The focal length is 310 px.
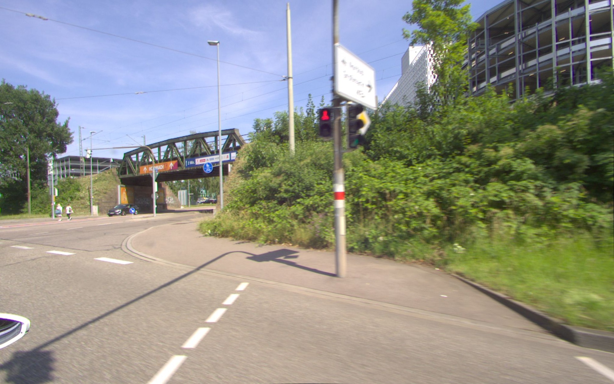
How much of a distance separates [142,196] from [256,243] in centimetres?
4904

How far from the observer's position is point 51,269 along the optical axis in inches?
277

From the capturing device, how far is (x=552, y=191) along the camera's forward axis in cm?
751

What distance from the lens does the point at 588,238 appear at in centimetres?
611

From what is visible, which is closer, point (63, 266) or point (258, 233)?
point (63, 266)

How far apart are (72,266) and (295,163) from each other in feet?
24.1

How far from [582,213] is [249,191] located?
33.7 feet

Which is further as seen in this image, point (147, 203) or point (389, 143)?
point (147, 203)

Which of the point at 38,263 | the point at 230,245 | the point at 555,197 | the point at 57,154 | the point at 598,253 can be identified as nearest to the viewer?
the point at 598,253

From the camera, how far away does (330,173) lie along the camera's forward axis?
40.0 feet

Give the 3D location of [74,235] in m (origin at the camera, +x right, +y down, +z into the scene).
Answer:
(-10.70, 1.67, 14.43)

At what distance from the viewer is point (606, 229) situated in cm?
638

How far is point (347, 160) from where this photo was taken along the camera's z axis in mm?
11222

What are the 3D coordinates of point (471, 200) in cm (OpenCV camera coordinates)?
(383, 7, 734)

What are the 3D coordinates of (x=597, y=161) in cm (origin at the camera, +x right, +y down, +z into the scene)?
(706, -85, 764)

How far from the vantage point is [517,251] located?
19.7 ft

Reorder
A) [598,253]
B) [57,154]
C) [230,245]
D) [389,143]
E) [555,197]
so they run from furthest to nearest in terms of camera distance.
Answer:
[57,154]
[389,143]
[230,245]
[555,197]
[598,253]

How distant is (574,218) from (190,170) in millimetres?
41277

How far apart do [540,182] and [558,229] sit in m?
1.39

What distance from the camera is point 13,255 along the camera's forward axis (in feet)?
30.1

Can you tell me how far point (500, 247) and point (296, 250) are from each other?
5091 mm

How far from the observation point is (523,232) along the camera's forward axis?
634 cm

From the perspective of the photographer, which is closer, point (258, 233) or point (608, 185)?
point (608, 185)
